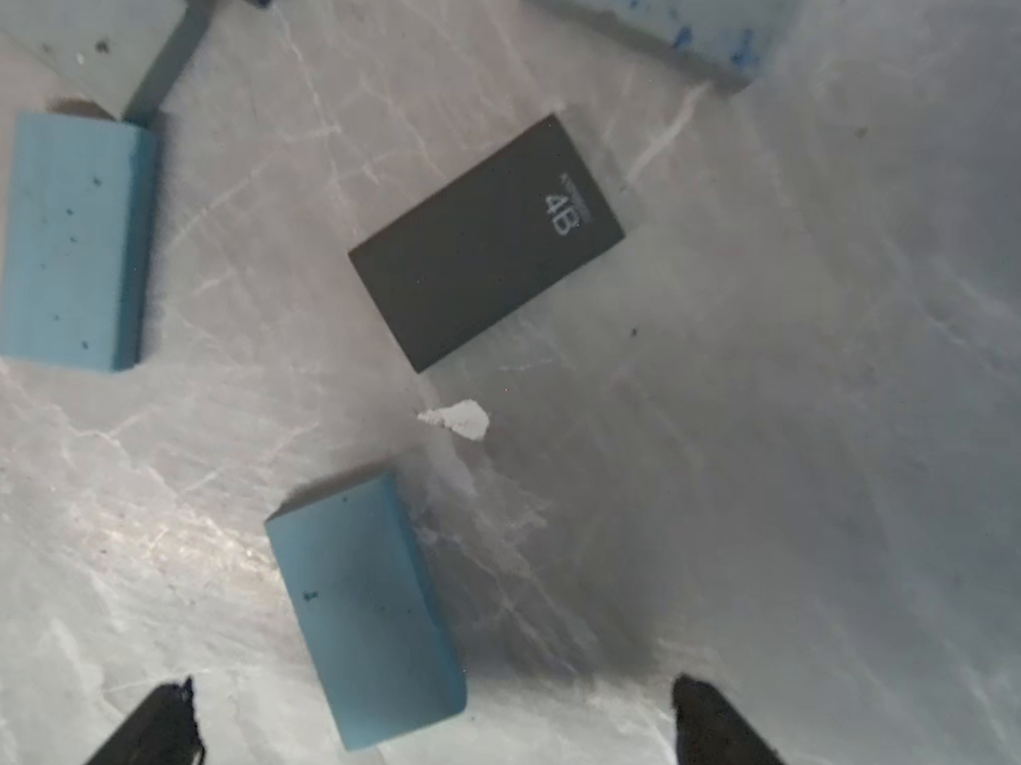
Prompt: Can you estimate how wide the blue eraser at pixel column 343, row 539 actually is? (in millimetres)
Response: About 26 mm.

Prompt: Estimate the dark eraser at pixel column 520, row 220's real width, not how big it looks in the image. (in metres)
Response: It measures about 0.024 m.

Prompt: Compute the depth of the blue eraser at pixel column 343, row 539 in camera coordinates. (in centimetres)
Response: Approximately 12.9 cm.

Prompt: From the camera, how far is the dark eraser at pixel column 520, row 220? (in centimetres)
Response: Maybe 12.3 cm.

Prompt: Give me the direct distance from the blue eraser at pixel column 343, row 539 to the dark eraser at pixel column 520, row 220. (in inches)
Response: Looks like 2.5 in.

